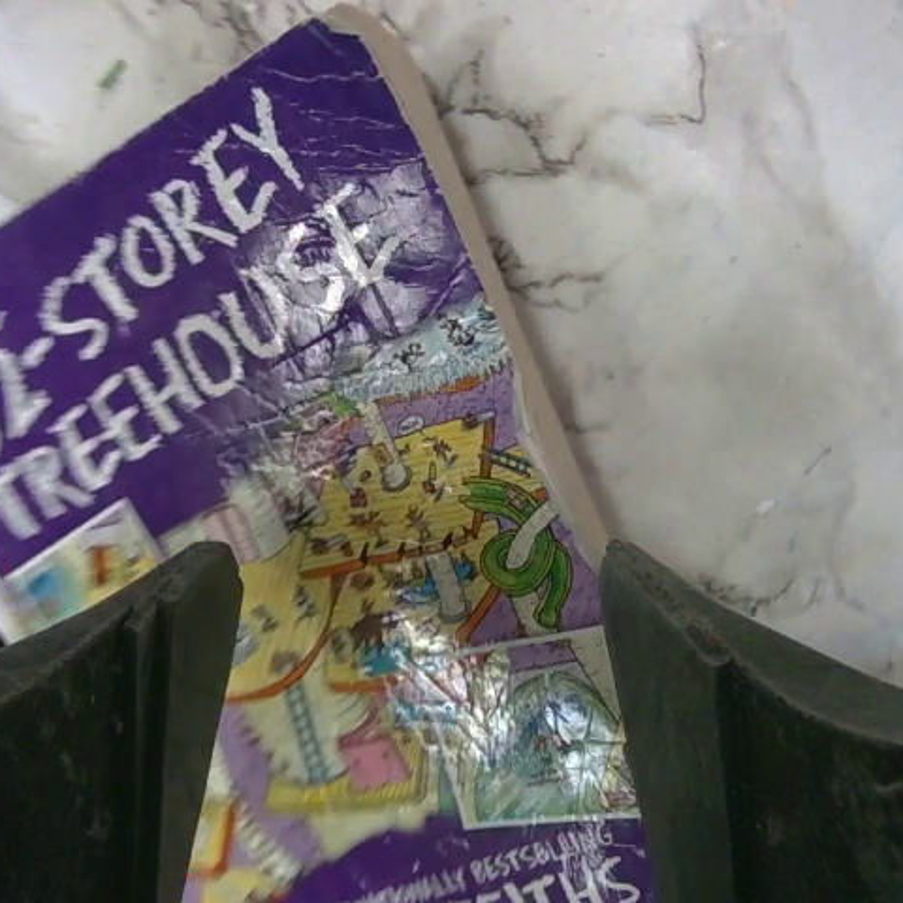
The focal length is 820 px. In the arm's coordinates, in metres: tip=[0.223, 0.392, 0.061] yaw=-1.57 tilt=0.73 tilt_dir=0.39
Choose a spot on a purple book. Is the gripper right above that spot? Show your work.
Purple book: at (215, 356)
Where the gripper would land: (426, 550)
Error right in the image ≈ -0.041 m
Error up in the image ≈ 0.036 m
Image right, in the arm's axes = (cos(yaw), sin(yaw)) = (cos(-1.57), sin(-1.57)) = (0.001, -1.000)
Image up, in the arm's axes = (-sin(yaw), cos(yaw)) = (1.000, 0.001)
Move = error right × image right + error up × image up = -0.041 × (0.001, -1.000) + 0.036 × (1.000, 0.001) = (0.036, 0.041) m
New position = tip + move = (0.223, 0.392) + (0.036, 0.041) = (0.259, 0.433) m
Distance to move = √(0.036² + 0.041²) = 0.055 m
Lined up (within 0.02 m)? 0.055 ≥ 0.02, so no
